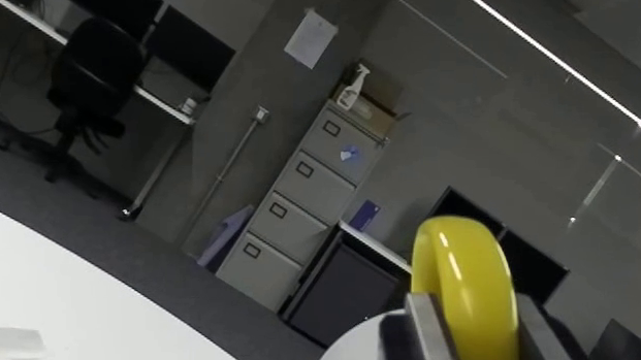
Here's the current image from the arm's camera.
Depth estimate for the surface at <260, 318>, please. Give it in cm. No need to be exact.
About 408cm.
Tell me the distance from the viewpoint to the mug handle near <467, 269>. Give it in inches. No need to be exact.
Roughly 6in from the viewpoint.
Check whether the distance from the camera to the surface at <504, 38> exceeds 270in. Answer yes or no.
No.
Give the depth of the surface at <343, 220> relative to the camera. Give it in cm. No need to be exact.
It's 461cm away.
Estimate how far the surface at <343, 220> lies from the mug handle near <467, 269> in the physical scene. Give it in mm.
Just about 4466mm.
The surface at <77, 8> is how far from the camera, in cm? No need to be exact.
Approximately 462cm.
